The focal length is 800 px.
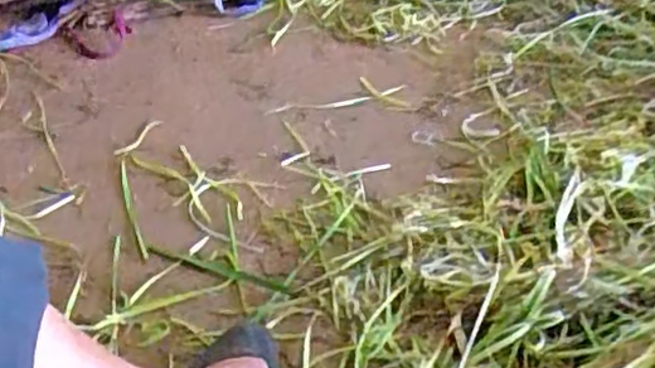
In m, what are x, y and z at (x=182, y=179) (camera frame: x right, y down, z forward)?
(-0.198, -0.006, 1.076)

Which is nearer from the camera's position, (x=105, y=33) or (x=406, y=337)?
(x=406, y=337)

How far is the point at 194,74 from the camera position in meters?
1.317

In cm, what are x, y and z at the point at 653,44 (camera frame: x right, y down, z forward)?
(53.8, -23.6, 139.7)

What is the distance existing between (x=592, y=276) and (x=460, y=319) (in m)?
0.151

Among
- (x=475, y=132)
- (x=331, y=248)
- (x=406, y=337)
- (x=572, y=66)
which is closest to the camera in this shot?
(x=406, y=337)

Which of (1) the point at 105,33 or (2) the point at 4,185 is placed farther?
(1) the point at 105,33

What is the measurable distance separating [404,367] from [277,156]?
389 millimetres

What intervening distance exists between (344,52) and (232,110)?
0.283 meters

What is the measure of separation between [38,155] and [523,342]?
68.3 cm

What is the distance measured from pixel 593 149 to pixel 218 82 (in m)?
0.570

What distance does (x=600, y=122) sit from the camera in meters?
1.194

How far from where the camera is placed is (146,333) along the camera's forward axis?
33.23 inches

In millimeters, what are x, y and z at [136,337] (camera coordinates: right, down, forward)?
(-200, 160, 839)

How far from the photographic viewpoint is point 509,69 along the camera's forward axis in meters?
1.363

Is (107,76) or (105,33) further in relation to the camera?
(105,33)

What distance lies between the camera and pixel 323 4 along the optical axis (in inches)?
61.32

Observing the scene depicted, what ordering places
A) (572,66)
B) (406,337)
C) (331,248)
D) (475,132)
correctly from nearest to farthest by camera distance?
(406,337) < (331,248) < (475,132) < (572,66)

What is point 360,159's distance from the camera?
44.40 inches

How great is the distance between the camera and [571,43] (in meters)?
1.421

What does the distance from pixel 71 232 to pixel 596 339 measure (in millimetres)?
609

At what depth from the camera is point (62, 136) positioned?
1.157 meters

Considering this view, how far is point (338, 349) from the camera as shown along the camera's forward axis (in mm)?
835
